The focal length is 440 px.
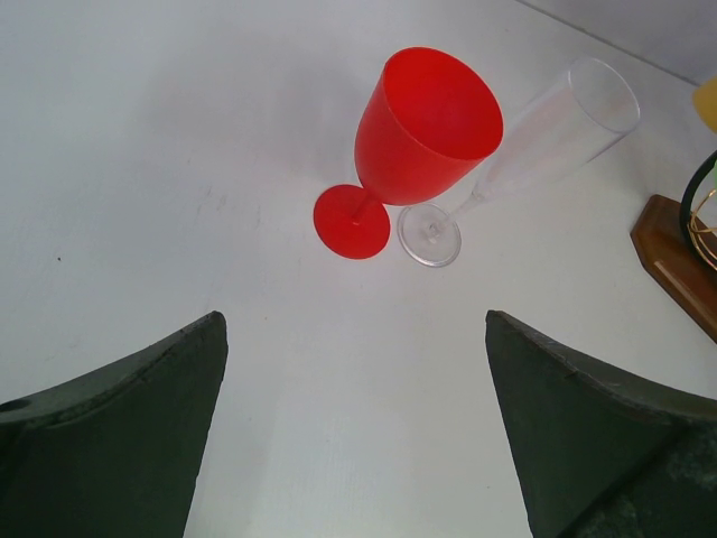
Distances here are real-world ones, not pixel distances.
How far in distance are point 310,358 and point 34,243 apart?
0.717 feet

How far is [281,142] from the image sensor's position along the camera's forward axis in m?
0.41

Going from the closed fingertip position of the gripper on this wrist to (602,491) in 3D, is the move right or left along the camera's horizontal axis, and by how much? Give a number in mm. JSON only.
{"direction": "right", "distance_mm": 46}

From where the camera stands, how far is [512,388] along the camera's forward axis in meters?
0.12

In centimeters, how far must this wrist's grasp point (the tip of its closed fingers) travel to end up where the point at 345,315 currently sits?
22.7

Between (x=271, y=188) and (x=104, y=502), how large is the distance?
334mm

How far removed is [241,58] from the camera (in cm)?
42.4

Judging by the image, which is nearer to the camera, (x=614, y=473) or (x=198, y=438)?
(x=614, y=473)

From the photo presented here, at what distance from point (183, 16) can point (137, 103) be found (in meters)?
0.11

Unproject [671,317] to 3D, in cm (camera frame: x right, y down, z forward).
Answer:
(37.3, 5.8, 52.0)

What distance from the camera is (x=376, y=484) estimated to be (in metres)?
0.34

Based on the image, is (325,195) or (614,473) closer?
(614,473)

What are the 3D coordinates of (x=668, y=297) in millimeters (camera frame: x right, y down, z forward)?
(376, 34, 529)

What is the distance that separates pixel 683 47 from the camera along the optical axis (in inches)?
27.47

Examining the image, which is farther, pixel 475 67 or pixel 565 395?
pixel 475 67

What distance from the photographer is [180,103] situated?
386 mm

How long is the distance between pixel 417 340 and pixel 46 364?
0.922ft

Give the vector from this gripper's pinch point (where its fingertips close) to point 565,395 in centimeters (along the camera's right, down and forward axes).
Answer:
(4.6, 0.8, -5.7)

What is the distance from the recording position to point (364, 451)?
0.34 m

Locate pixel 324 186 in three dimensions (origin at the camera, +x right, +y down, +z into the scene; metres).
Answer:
(-0.035, -0.078, 0.409)

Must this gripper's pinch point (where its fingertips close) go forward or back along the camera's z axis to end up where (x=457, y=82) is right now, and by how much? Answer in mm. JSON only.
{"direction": "forward", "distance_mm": 135}

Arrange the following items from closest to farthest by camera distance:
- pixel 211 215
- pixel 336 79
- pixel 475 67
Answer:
pixel 211 215, pixel 336 79, pixel 475 67

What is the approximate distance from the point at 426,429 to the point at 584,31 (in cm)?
66.0

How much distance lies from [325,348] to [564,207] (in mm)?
341

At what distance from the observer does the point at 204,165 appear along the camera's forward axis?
37.4 cm

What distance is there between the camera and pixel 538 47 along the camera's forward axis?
604 mm

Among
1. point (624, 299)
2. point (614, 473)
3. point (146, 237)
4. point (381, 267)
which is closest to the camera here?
point (614, 473)
